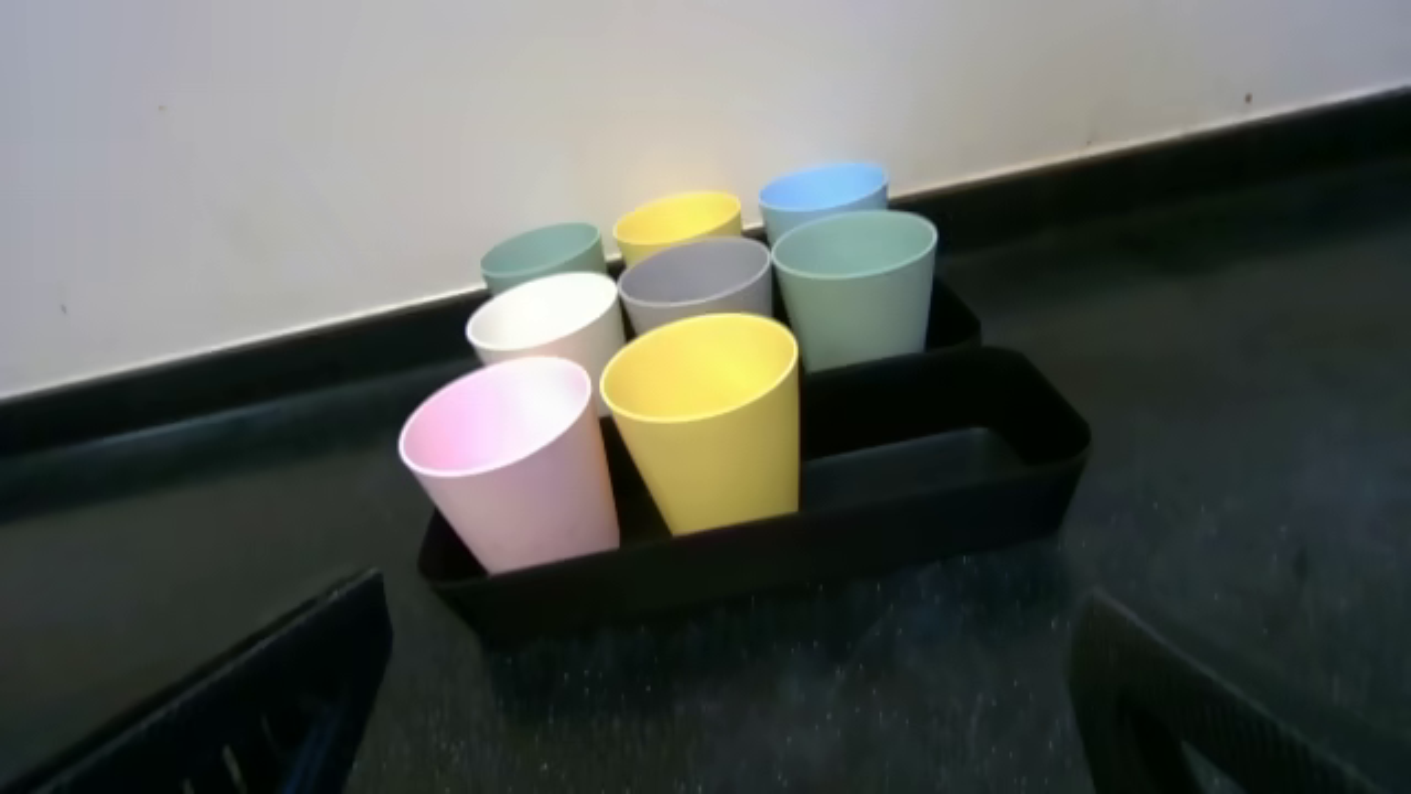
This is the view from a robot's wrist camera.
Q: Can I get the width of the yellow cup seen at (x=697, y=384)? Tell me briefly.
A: The yellow cup seen at (x=697, y=384) has a width of 65 millimetres.
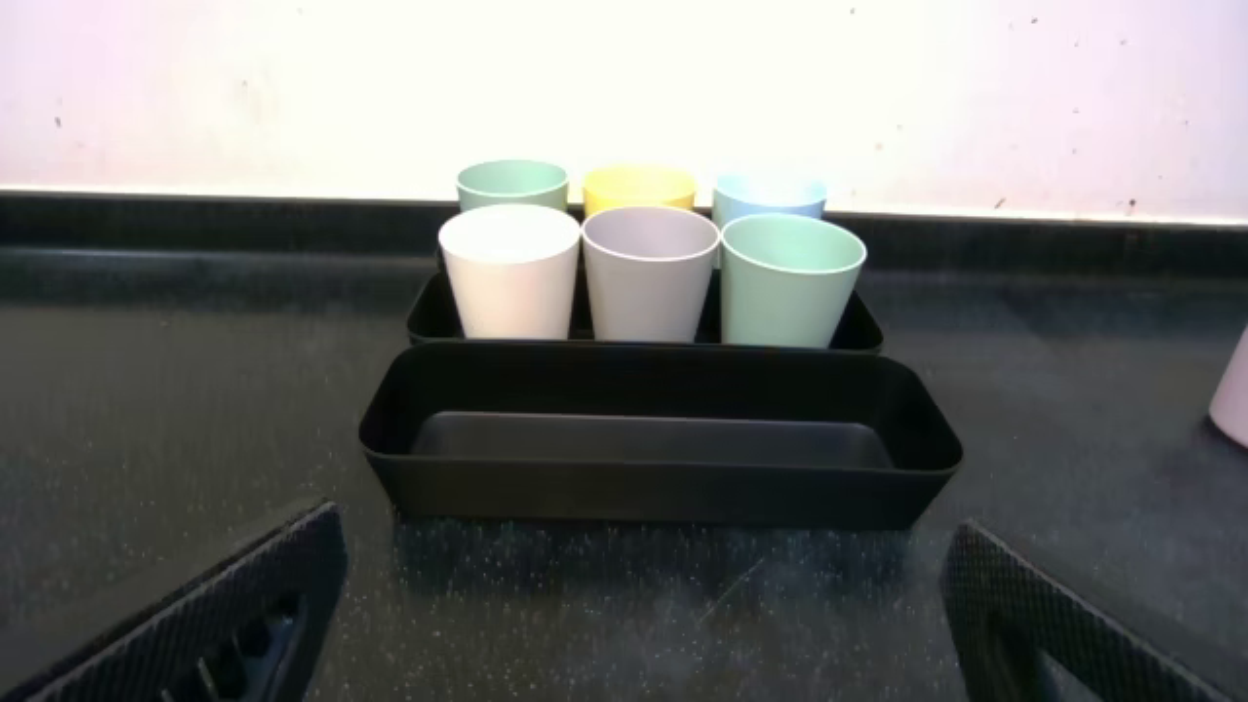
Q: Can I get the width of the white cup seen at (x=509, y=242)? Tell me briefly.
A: The white cup seen at (x=509, y=242) has a width of 66 millimetres.
